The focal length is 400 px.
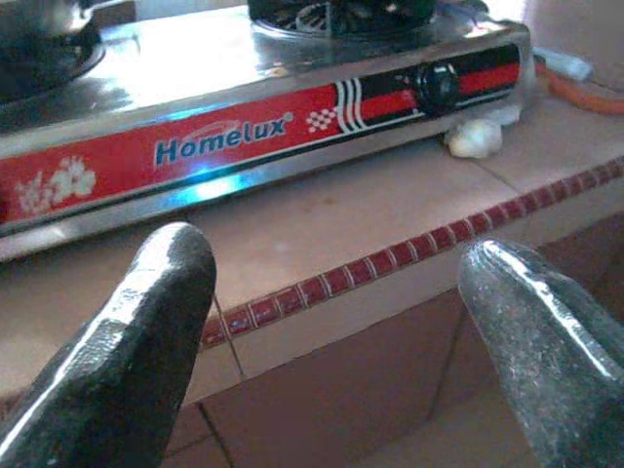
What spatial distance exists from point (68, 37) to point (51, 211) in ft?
0.599

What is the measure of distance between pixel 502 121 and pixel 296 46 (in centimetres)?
22.2

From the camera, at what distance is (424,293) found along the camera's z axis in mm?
346

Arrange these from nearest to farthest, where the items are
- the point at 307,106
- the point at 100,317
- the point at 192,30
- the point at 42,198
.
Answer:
the point at 100,317
the point at 42,198
the point at 307,106
the point at 192,30

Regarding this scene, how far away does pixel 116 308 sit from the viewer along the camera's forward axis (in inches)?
2.56

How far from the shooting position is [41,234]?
266mm

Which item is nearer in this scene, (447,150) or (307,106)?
(307,106)

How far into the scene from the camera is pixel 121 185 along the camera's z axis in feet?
0.911

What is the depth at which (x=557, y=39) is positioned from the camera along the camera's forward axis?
20.75 inches

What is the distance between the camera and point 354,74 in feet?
1.082

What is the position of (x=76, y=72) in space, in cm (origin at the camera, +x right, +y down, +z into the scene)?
(-21.3, -14.2, 34.8)

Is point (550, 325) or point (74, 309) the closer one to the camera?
point (550, 325)

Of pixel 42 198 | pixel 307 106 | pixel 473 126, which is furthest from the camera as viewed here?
pixel 473 126

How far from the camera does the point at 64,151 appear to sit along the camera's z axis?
26.4cm

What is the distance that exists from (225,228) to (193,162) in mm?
57

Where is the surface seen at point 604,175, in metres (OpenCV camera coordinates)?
(0.277, -0.054, 0.375)

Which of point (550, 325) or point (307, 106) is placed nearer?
point (550, 325)

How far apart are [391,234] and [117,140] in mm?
212

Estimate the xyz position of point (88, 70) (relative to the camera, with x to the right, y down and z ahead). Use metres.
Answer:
(-0.205, -0.145, 0.351)

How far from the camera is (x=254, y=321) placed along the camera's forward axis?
0.269 metres

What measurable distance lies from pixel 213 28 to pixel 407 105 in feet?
0.805

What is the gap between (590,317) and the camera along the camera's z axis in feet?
0.213

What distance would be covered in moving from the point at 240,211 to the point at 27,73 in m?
0.196
